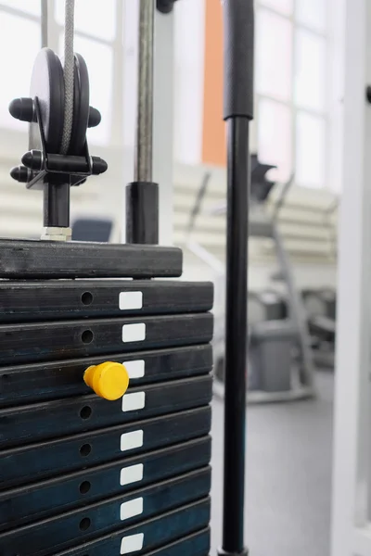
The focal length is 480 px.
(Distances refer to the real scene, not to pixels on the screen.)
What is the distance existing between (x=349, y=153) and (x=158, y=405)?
552 mm

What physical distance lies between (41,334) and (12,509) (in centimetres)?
15

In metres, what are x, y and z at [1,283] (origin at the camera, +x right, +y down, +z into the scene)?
(-0.16, 0.00, 0.41)

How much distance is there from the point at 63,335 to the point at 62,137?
195 millimetres

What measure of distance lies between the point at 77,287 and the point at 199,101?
3.53 meters

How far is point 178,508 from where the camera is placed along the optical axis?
0.54 metres

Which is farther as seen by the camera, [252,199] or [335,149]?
[335,149]

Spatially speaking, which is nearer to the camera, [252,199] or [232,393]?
[232,393]

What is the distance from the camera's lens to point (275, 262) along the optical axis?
4.20 m

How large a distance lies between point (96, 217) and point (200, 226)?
3.77ft

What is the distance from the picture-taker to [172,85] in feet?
2.50

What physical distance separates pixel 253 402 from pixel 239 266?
2.01m

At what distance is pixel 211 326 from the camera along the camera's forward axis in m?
0.56

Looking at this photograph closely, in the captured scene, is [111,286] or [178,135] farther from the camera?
[178,135]

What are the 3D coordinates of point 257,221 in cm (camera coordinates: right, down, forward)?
(43, -34, 288)

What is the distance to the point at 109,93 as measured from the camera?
3.17 metres

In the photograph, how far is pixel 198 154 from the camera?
379cm

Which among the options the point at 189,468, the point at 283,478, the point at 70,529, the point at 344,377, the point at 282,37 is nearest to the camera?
the point at 70,529

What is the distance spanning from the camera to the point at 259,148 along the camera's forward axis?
166 inches

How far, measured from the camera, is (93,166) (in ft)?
1.65

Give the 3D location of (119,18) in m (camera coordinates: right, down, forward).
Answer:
(-0.43, -1.68, 3.13)

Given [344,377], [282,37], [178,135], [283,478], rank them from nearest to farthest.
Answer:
[344,377], [283,478], [178,135], [282,37]

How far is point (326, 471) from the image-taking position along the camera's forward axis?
1589 mm
